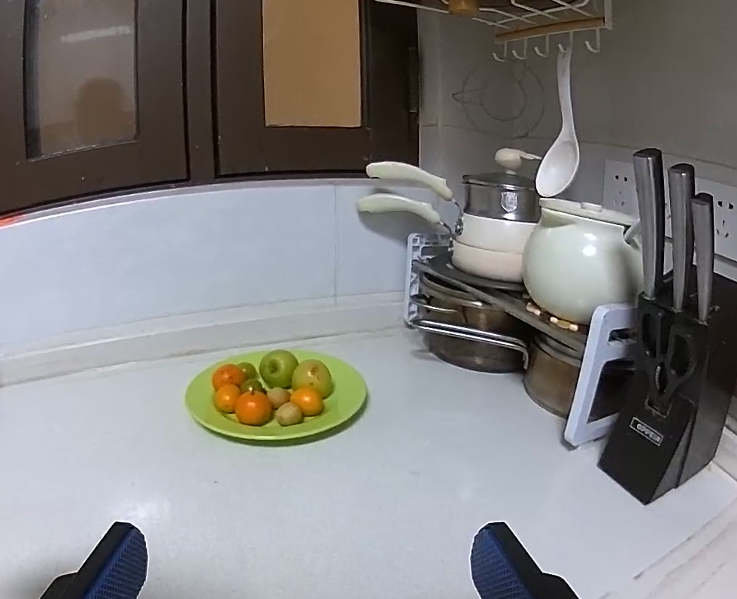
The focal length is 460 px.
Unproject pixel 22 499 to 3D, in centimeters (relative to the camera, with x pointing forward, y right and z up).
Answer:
(33.2, -34.2, -18.3)

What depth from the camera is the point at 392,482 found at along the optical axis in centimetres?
41.4

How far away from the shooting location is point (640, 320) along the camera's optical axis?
15.22 inches

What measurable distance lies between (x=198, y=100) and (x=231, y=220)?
209mm

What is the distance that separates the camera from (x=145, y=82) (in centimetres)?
60.9

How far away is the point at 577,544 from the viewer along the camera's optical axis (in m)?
0.337

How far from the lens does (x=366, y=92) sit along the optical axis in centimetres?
75.9

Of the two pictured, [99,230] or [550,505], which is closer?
[550,505]

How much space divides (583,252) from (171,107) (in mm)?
605

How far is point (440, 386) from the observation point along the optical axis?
0.608 metres

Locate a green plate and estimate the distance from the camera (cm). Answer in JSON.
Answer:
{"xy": [348, 405], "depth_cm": 51.8}

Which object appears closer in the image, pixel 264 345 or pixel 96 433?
pixel 96 433

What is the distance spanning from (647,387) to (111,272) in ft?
2.287

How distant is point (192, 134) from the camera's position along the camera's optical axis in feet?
2.172

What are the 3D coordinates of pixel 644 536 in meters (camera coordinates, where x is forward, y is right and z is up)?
(0.341, 0.273, -0.204)

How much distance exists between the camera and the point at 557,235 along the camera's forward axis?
1.562 feet

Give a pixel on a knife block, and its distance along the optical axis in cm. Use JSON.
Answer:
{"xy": [671, 405], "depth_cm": 37.2}

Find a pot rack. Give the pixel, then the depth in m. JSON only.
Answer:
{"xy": [514, 307], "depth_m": 0.550}

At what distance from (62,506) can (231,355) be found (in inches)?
14.60
